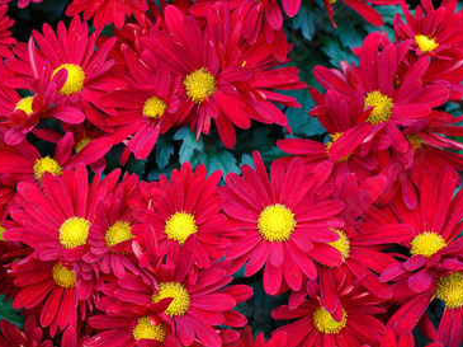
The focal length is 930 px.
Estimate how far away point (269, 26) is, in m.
0.398
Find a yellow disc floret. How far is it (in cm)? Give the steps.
Pixel: (275, 223)
Edges: (265, 238), (287, 207)
Apparent span = √((287 - 265)² + (238 - 207)²) = 38 px
True span ≈ 1.5 cm
Depth = focal length × true span / apparent span = 930 × 1.5 / 38 = 36.7 cm
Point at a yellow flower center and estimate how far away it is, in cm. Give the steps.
Pixel: (175, 296)
Edges: (160, 282), (187, 310)
Apparent span = √((187 - 160)² + (310 - 282)²) = 39 px
True span ≈ 1.5 cm
Depth = focal length × true span / apparent span = 930 × 1.5 / 39 = 35.8 cm
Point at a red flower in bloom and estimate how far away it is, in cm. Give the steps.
Pixel: (282, 221)
Edges: (256, 151), (299, 287)
Apparent span = √((299 - 256)² + (287 - 151)²) = 143 px
True span ≈ 5.6 cm
Depth = focal length × true span / apparent span = 930 × 5.6 / 143 = 36.4 cm
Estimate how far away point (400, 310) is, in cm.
36.5
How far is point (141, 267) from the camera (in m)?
0.350
